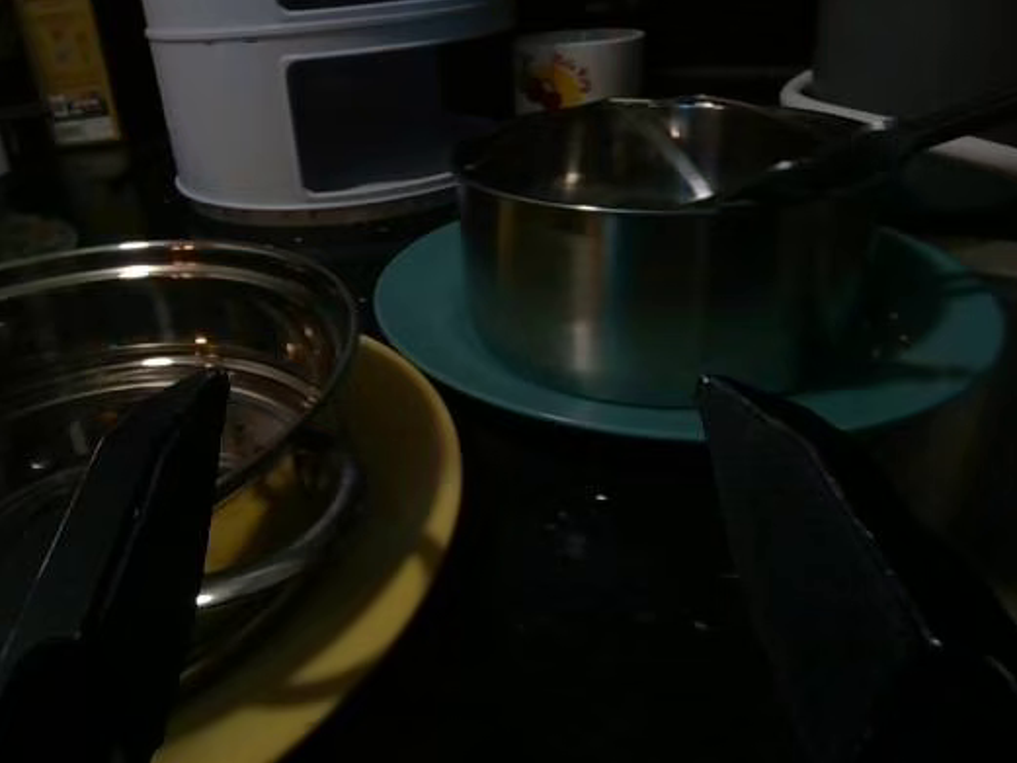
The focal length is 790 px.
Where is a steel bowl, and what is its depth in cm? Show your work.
Position in the image: (617, 287)
Opposite edges: (467, 271), (873, 230)
Span in the image = √((873 - 467)² + (271 - 230)²) = 408 px
Physical span ≈ 12.7 cm
Distance = focal length × physical span / span in the image = 790 × 12.7 / 408 = 24.6 cm
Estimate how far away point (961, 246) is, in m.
0.374
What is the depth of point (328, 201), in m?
0.450
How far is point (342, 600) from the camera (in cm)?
16.8
